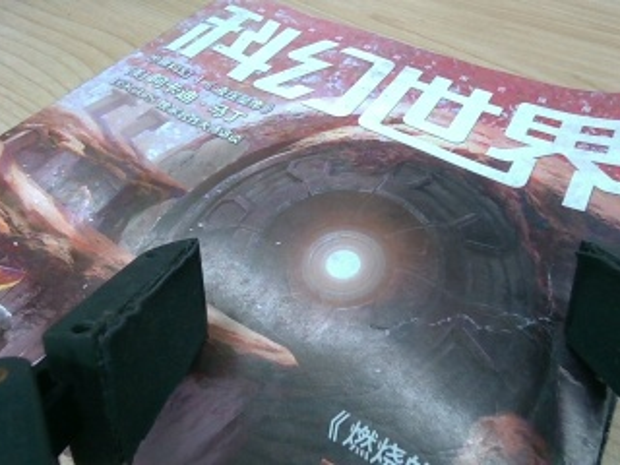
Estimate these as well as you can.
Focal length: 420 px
1. Please tell me the depth of point 413,278 as seen from the camera. [millimeters] Roughly is fine.
104
2. what is distance of the cover located at 345,262 to the camera
[millimeters] Roughly is fine.
108
3. Judging from the image, how far is the cover located at 345,262 from point 281,349? [millimeters] Roughly is fine.
27
4. Point 260,93: more than 100 mm from the lens or not?
yes
5. Going by depth from the camera, is point 369,101 the nearer one relative to point 400,254?
no
6. I want to know how far point 227,179 is from the camera. [millimeters] Roughly is fine.
129
7. Depth reading at point 281,349? [millimeters] Roughly is fine.
97
8. How far away does point 289,266 sit from the point where this was shot? [millimeters] Roughly is fine.
110
